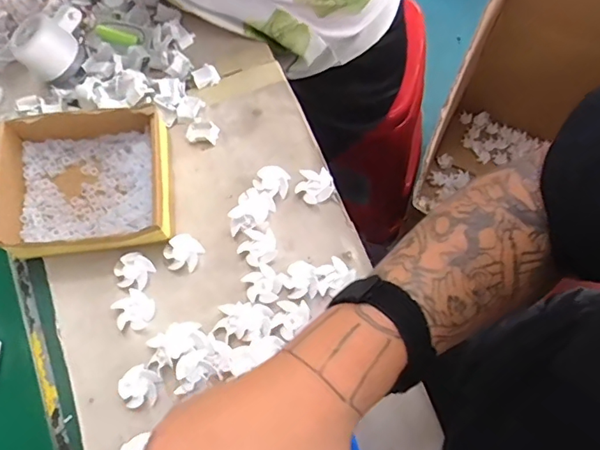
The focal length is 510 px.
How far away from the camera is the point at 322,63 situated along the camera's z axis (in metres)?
0.668

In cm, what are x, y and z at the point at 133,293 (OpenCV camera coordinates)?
(-16.8, 7.0, 51.3)

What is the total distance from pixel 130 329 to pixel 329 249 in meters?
0.219

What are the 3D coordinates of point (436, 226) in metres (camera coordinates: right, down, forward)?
(0.087, 0.001, 0.320)

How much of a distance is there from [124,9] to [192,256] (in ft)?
1.116

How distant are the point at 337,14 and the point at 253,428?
20.65 inches

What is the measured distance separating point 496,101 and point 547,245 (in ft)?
4.060

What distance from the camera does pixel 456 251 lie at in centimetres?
30.2

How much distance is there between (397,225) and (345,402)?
45.31 inches

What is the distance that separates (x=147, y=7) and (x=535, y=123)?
1.159 metres

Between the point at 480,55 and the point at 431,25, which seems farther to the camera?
the point at 431,25

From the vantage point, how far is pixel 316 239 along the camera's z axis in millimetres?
545

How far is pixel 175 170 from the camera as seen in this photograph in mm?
574

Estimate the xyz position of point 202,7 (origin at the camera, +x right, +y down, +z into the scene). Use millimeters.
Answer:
(-114, -252, 607)

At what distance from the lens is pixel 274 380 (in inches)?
9.73

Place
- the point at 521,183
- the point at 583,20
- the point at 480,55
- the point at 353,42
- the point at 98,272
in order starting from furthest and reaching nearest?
1. the point at 480,55
2. the point at 583,20
3. the point at 353,42
4. the point at 98,272
5. the point at 521,183

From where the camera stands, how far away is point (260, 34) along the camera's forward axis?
62.5cm

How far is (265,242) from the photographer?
1.761 feet

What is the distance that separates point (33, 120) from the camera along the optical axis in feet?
1.766

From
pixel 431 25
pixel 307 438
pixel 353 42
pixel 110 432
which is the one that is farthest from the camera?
pixel 431 25

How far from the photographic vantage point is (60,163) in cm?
57.1

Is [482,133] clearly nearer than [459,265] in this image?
No

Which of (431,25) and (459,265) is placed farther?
(431,25)
